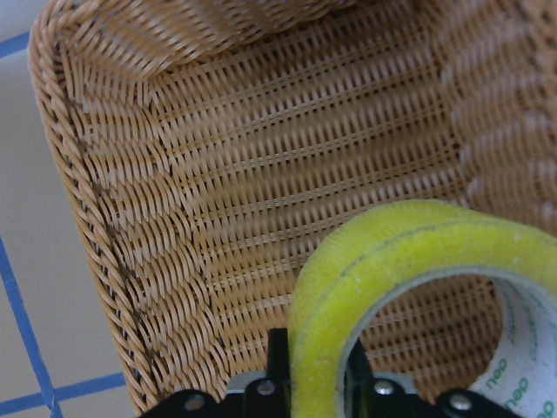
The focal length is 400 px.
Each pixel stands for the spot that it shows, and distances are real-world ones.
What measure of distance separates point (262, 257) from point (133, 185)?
0.313ft

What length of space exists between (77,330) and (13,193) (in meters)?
0.117

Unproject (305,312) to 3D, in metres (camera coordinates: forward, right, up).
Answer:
(0.131, 0.008, -0.034)

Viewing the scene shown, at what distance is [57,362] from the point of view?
32.0 centimetres

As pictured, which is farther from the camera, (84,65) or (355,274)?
(84,65)

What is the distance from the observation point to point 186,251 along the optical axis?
10.75 inches

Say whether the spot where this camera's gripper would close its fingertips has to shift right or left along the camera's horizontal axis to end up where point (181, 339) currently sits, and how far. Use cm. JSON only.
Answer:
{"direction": "left", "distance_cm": 7.5}

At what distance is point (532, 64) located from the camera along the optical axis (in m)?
0.196

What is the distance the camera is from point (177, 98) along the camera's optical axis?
27.0cm

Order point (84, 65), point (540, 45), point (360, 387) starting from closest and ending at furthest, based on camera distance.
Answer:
1. point (360, 387)
2. point (540, 45)
3. point (84, 65)

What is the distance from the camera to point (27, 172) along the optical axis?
0.306m

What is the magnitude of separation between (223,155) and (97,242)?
0.317 ft

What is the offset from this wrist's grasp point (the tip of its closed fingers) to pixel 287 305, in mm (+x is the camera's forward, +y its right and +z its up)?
(115, -8, -8)

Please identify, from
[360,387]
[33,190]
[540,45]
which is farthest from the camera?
[33,190]

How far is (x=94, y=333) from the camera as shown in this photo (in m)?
0.315

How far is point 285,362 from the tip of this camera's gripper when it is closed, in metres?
0.032

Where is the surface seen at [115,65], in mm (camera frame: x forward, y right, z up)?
(244, -101, 86)

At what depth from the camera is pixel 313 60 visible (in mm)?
259

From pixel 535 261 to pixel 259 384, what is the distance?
9.4cm

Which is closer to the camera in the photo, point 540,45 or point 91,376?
point 540,45

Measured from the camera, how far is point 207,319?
0.278m

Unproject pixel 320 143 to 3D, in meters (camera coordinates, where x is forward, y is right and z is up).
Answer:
(0.263, 0.025, 0.043)

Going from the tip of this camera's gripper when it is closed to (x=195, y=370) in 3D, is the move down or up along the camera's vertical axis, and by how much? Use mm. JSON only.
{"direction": "down", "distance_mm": 45}

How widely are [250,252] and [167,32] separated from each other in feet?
0.479

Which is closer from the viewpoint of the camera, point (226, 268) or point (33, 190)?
point (226, 268)

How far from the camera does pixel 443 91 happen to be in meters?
0.255

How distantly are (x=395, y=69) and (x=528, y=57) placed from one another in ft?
0.253
